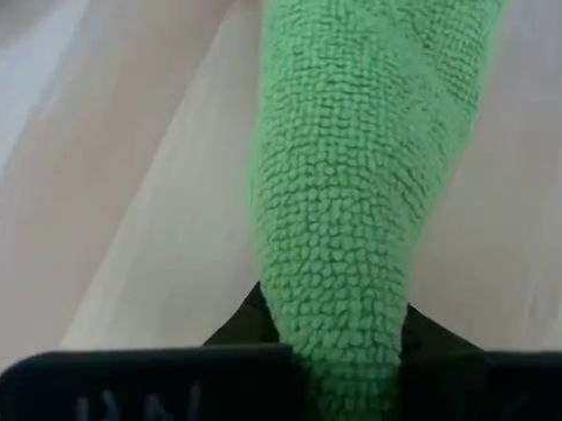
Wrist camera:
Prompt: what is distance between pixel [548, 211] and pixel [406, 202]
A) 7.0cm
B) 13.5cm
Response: A

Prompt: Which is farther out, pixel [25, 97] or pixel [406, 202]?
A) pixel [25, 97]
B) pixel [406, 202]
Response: A

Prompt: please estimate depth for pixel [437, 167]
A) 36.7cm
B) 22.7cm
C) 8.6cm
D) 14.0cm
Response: C

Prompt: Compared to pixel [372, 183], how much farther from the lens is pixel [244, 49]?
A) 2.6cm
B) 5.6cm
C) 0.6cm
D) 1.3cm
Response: B

